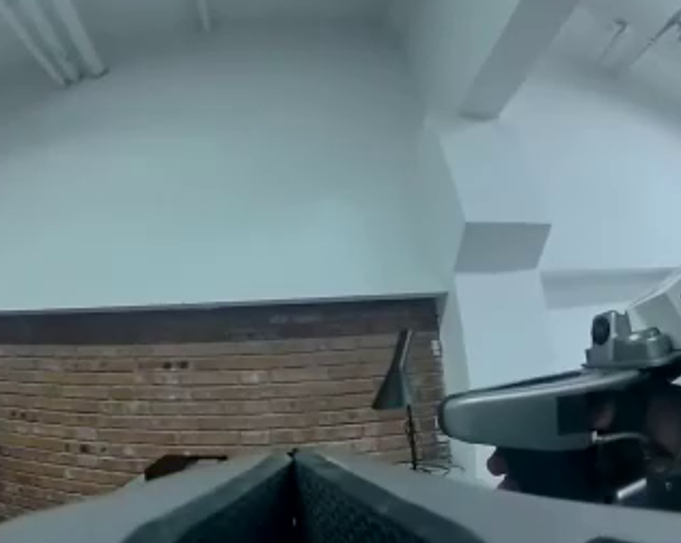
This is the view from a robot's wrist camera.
Question: Estimate, in the real 3D scene, the distance from the spot at pixel [475, 419] to the spot at pixel [307, 220]. A rough figure will do.
Answer: Between the spot at pixel [475, 419] and the spot at pixel [307, 220], the distance is 1193 millimetres.

Question: The spot at pixel [162, 412] to the spot at pixel [317, 328], how far? A rough figure will do.
Answer: In the real scene, the spot at pixel [162, 412] and the spot at pixel [317, 328] are separated by 718 millimetres, point to point.

Question: the depth at the spot at pixel [307, 220]? A rough figure will do.
Answer: The spot at pixel [307, 220] sits 1300 millimetres from the camera.

